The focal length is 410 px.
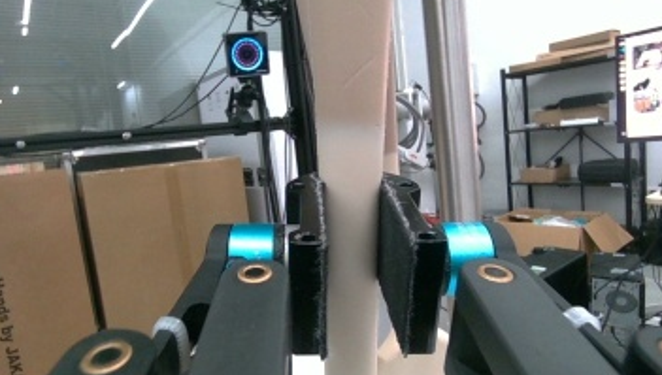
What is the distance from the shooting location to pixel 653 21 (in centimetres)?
245.8

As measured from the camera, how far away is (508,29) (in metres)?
3.030

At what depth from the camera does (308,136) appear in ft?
4.770

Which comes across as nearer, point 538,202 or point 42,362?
point 42,362

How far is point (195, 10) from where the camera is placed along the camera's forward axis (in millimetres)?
2907

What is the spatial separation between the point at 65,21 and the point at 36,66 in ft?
1.104

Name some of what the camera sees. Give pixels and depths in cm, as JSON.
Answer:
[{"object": "pale handle", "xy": [346, 112], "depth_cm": 8.9}]

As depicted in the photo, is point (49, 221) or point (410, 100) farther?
point (410, 100)

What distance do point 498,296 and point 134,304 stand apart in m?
2.049

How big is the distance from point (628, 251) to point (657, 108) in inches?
52.70

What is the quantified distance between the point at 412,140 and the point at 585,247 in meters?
1.230

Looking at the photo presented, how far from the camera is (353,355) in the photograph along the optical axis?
110 mm

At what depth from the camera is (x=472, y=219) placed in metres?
0.193

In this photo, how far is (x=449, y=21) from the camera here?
0.183 m

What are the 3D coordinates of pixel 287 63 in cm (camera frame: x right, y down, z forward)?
(-15.3, -43.6, 144.0)

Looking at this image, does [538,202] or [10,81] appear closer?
[10,81]

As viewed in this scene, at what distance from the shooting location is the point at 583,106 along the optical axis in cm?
265.2

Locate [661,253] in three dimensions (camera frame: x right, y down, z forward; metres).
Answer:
(1.811, 0.365, 2.338)
